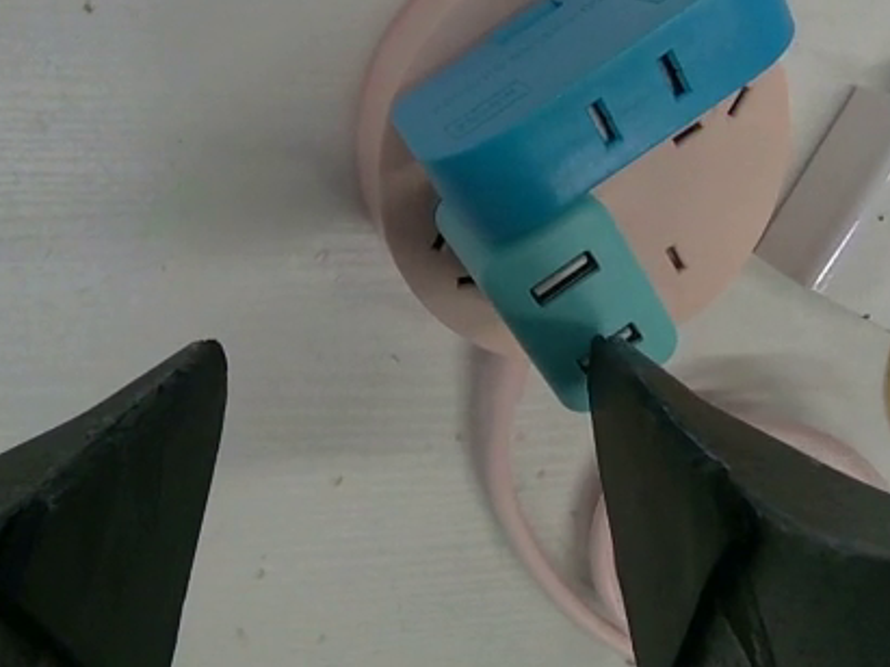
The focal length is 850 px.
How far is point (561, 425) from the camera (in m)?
0.247
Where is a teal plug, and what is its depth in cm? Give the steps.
Pixel: (555, 286)
Opposite edges: (503, 316), (620, 234)
Apparent size = √((620 - 503)² + (316 - 234)²) = 143 px
Actual size ≈ 2.5 cm
Distance from the camera = focal length × actual size / apparent size = 850 × 2.5 / 143 = 14.9 cm
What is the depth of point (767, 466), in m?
0.090
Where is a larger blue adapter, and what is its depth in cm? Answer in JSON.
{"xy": [607, 61], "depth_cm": 12.2}
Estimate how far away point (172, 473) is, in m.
0.118
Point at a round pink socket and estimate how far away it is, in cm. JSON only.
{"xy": [735, 195], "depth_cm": 20.3}
